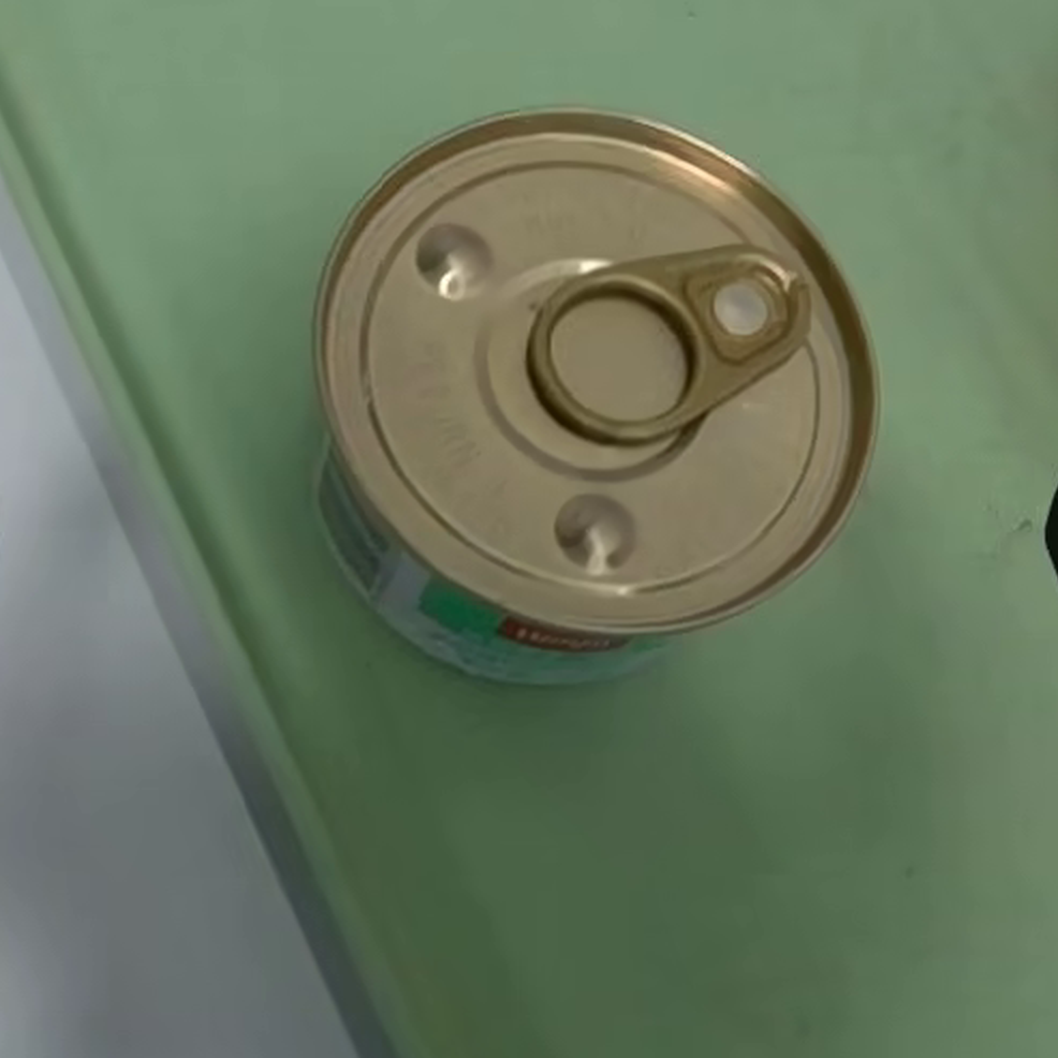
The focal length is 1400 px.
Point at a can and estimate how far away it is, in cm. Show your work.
Location: (597, 380)
Opposite edges: (319, 394), (877, 400)
Size in the image = √((877 - 319)² + (400 - 394)²) = 558 px
Real size ≈ 6.5 cm
Depth = focal length × real size / size in the image = 1400 × 6.5 / 558 = 16.3 cm
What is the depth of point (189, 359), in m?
0.193
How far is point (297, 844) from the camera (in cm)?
17.4
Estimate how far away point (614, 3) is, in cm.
22.3
